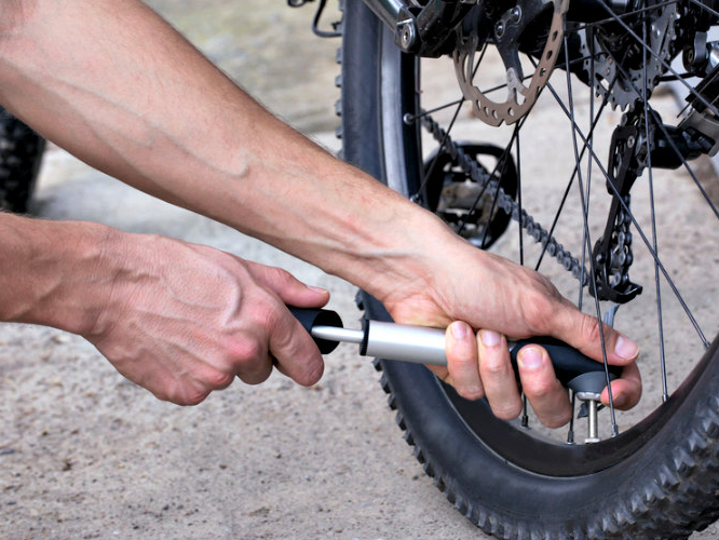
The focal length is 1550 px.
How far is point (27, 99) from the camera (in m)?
0.883
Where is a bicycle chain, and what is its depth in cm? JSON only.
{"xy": [509, 204], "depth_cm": 105.7}
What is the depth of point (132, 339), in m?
0.849
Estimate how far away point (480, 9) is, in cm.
94.8
